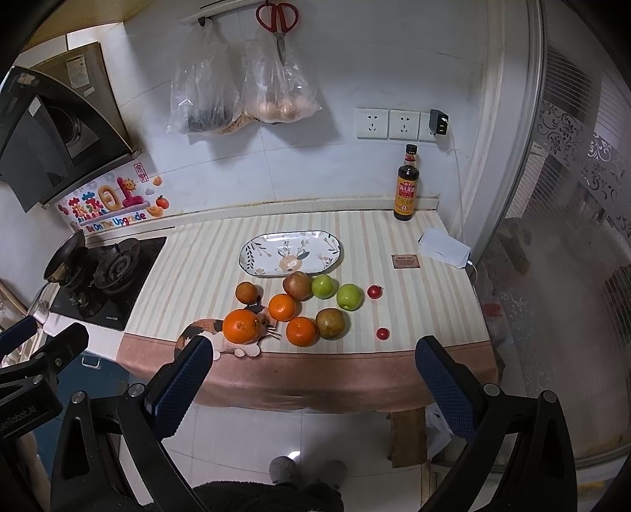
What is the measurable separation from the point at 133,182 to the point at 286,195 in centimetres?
58.8

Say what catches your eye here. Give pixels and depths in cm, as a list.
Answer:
- plate [290, 253]: 66.7 cm

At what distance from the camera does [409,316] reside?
517 millimetres

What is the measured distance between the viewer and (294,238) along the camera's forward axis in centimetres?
69.9

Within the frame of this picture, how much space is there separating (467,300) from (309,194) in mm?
561

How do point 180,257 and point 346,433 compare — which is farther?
point 346,433

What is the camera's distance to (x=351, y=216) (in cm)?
75.8

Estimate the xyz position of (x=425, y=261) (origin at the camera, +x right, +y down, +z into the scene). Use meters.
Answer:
(0.302, -0.016, 0.614)

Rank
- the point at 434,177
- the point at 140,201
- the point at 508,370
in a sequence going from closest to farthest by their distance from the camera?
the point at 508,370, the point at 434,177, the point at 140,201

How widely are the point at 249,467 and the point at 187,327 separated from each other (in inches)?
34.76

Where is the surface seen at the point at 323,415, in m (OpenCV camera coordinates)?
(0.048, 0.721, 1.029)

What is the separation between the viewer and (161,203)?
0.77m

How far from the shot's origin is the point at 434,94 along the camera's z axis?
1.522 ft

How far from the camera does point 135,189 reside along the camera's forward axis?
2.304 feet

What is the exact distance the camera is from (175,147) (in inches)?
23.50

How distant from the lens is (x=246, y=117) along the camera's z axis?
517mm

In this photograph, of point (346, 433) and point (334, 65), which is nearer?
point (334, 65)

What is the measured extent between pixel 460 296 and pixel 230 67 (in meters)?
0.80
